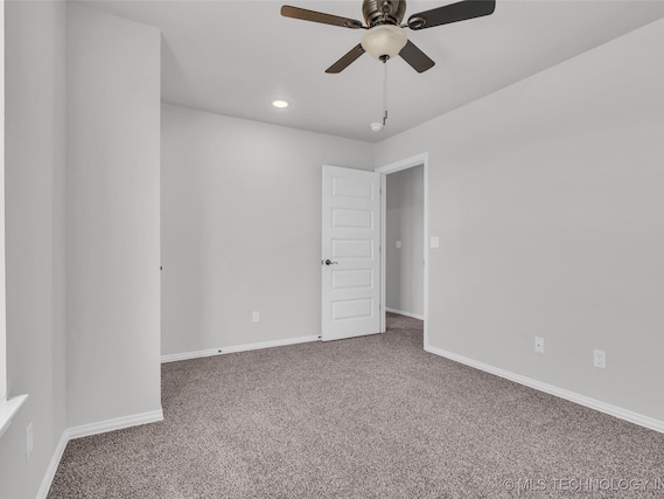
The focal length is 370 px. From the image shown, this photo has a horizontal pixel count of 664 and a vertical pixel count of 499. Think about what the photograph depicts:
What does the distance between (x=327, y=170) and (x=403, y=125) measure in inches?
39.4

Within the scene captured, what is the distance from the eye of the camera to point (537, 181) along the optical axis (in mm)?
2938

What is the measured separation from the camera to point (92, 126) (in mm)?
2240

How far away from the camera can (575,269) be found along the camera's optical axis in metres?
2.67

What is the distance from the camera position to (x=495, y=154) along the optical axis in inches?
129

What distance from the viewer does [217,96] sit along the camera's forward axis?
11.3 feet

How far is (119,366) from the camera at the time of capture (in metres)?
2.31

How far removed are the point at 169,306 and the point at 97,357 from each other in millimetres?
1441

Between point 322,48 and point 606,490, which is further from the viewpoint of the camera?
point 322,48

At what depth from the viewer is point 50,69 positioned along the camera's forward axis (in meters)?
1.83

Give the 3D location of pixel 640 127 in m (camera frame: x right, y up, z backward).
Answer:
(1.99, 0.78, -2.32)

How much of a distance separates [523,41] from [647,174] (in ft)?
3.88

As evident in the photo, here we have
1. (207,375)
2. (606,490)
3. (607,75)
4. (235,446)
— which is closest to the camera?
(606,490)

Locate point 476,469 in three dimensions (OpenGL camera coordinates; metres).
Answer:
(0.72, -1.09, -1.82)

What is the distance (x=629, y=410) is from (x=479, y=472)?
1.34 metres

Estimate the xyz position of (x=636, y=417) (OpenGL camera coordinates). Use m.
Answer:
(1.95, -1.08, -2.31)

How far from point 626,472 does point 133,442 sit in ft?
8.52

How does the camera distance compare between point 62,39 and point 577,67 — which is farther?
point 577,67

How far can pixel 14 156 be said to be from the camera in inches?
51.7

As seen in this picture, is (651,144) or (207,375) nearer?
(651,144)

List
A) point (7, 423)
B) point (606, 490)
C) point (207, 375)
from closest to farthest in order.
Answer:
1. point (7, 423)
2. point (606, 490)
3. point (207, 375)

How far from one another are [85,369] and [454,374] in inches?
108

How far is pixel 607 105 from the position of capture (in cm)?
248
